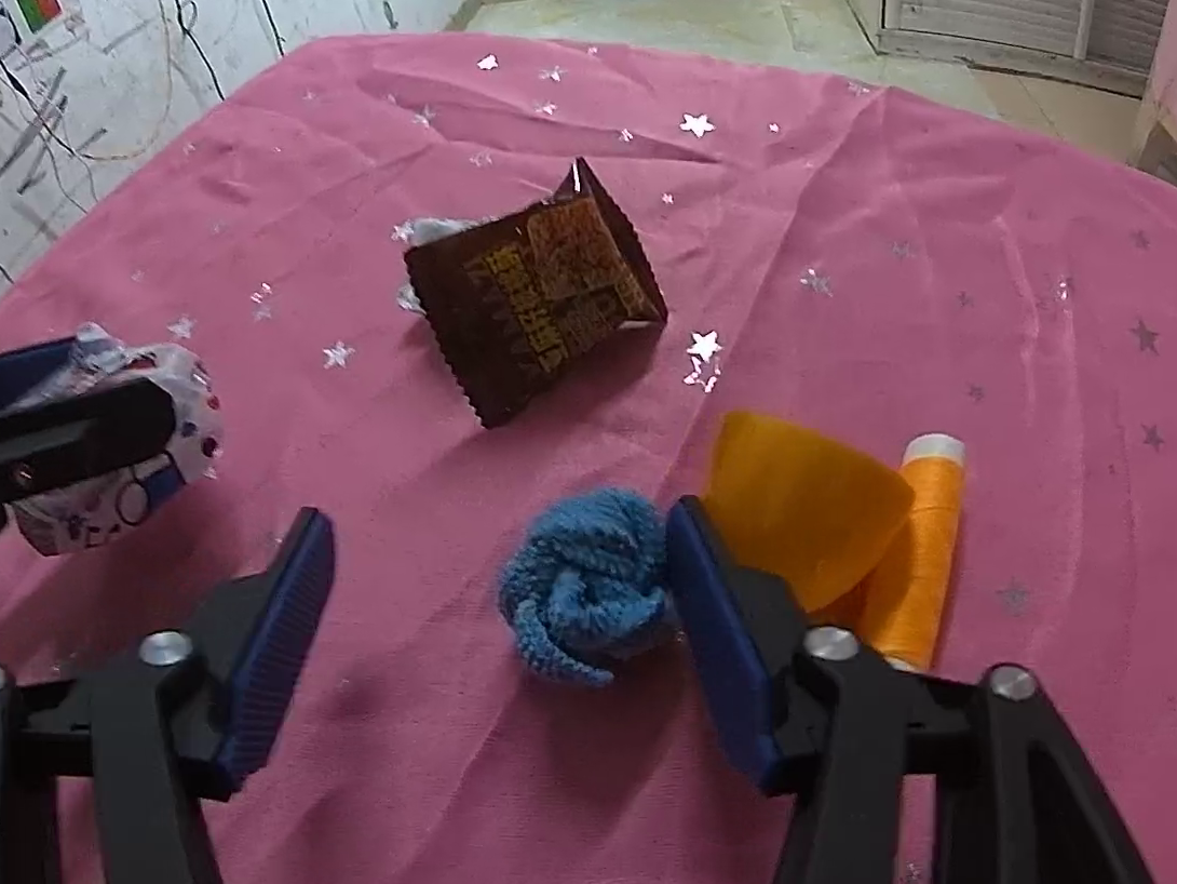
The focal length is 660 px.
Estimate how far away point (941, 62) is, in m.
1.589
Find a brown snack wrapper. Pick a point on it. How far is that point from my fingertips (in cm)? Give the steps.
Where the fingertips would meet: pixel (499, 535), depth ≈ 12.9 cm
Brown snack wrapper: pixel (518, 295), depth ≈ 15.5 cm
Ahead = object depth − fingertip depth = 15.5 − 12.9 = 2.6 cm
Right of the fingertips ≈ 0.5 cm
Down from the fingertips ≈ -5.0 cm
Total distance = √(ahead² + right² + down²) = √(2.6² + 0.5² + (-5.0)²) = 5.7 cm
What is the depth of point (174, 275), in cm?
24.3
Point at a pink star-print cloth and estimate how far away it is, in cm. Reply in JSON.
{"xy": [890, 266], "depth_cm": 16.9}
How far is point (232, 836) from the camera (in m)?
0.103
